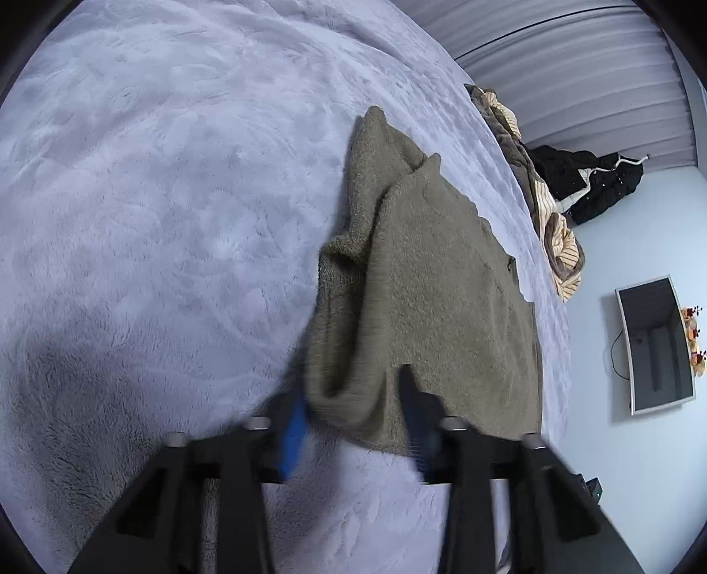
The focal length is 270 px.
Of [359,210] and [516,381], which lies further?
[516,381]

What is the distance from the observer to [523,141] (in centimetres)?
140.5

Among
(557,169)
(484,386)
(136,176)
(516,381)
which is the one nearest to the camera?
(136,176)

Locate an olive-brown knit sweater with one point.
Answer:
[433, 274]

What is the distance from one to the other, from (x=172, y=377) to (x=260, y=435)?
38 millimetres

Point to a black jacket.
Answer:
(588, 186)

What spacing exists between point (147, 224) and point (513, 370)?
12.82 inches

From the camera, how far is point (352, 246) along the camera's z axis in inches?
5.72

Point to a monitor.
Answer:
(654, 345)

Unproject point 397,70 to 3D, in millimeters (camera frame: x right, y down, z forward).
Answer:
(59, -327, 279)

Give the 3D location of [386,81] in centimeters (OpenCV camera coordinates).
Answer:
(3.8, -27.3, 25.4)

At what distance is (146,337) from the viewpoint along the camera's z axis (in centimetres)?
7.3

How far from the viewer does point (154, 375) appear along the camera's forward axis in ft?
0.237

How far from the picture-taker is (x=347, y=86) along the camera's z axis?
0.650 feet

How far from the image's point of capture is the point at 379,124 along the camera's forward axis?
193mm

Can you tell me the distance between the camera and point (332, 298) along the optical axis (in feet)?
0.444

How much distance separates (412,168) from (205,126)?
7.47 inches

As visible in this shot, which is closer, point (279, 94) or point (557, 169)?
point (279, 94)

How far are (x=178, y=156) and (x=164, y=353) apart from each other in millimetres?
88

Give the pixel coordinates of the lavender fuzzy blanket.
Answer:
(155,221)

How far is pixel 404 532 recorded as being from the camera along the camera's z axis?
0.406 ft
